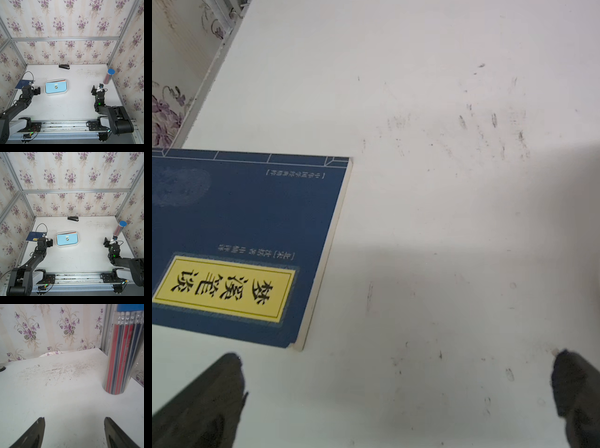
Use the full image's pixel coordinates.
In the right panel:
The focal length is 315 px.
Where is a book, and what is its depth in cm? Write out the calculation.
Position in the image: (204, 244)
Edges: (179, 329), (211, 150)
Span in pixels = √((211 − 179)² + (329 − 150)²) = 182 px
True span ≈ 13.6 cm
Distance = focal length × true span ÷ span in pixels = 315 × 13.6 ÷ 182 = 23.5 cm
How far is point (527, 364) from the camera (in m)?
0.167
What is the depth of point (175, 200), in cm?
24.6
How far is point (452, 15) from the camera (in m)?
0.337
